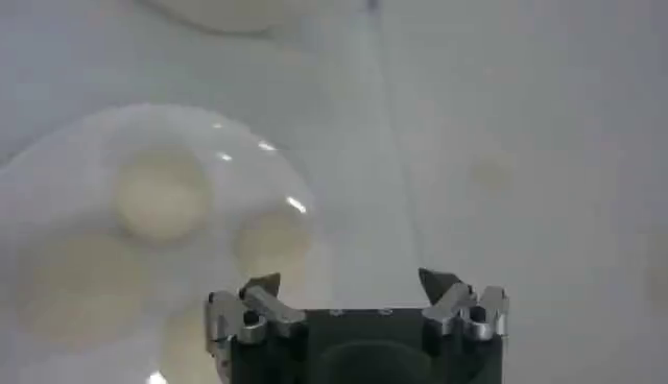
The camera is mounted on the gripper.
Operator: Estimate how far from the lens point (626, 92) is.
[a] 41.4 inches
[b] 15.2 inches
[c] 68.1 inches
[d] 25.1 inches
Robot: [b]
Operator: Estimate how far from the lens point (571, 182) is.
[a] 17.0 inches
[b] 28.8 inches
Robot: [a]
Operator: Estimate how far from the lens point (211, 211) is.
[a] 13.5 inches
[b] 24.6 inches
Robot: [a]
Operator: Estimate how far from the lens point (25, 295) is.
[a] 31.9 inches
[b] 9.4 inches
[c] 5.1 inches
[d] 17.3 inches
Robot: [b]
